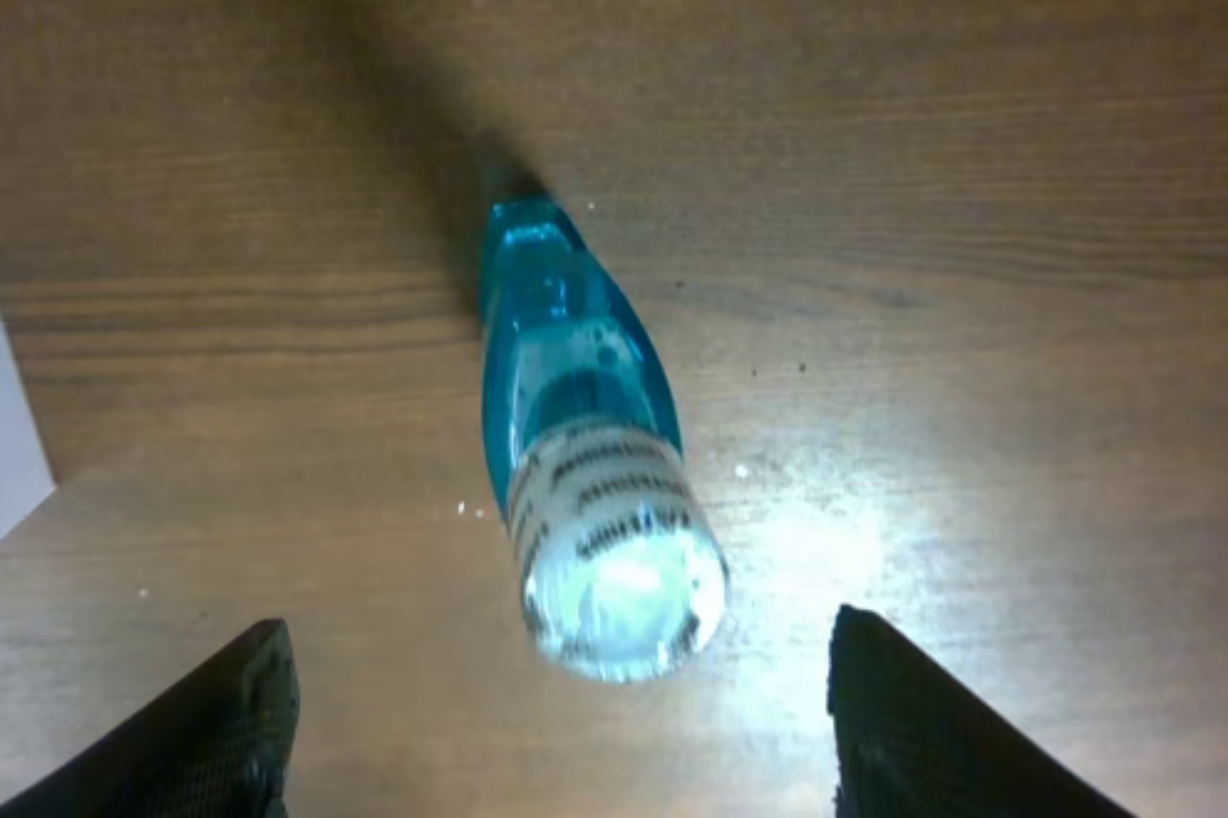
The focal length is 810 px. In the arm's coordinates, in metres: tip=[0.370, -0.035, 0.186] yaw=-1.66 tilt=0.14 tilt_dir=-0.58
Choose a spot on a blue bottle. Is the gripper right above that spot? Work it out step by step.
Blue bottle: at (604, 519)
Spot straight below the gripper: (520, 553)
Gap right in the picture: about 0.011 m
Gap up in the picture: about 0.007 m
Picture right, in the arm's axes = (cos(yaw), sin(yaw)) = (cos(-1.66), sin(-1.66)) = (-0.089, -0.996)
Picture up, in the arm's axes = (-sin(yaw), cos(yaw)) = (0.996, -0.089)
Move = gap right * picture right + gap up * picture up = 0.011 * (-0.089, -0.996) + 0.007 * (0.996, -0.089) = (0.006, -0.012) m
New position = tip + move = (0.370, -0.035) + (0.006, -0.012) = (0.376, -0.047) m
Distance to move = sqrt(0.006^2 + (-0.012)^2) = 0.013 m
Lined up (within 0.02 m)? 0.013 < 0.02, so yes
